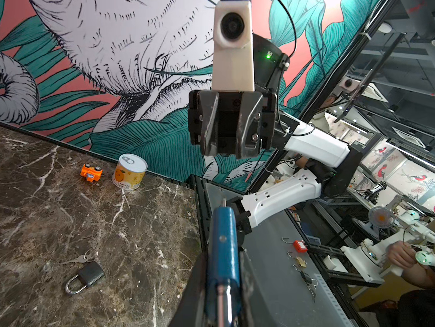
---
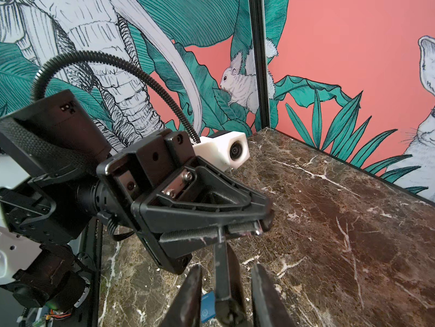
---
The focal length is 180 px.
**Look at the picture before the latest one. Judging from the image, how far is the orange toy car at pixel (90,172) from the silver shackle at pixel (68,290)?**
About 24.8 centimetres.

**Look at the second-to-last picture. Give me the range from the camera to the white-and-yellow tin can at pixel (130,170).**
About 48.5 centimetres from the camera.

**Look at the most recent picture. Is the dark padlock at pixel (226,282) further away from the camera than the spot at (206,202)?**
no

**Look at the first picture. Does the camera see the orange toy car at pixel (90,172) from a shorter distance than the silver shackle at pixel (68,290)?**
no

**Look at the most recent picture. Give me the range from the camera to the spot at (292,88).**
I'd estimate 64.5 centimetres.

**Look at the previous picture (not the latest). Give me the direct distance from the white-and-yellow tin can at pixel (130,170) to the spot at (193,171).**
I get 29.1 centimetres.

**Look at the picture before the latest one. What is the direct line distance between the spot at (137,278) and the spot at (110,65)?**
Best guess: 50.4 centimetres.

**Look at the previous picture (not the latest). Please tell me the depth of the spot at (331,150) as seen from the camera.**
37.5 centimetres, roughly.

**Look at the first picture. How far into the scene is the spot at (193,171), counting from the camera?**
Roughly 74.5 centimetres.

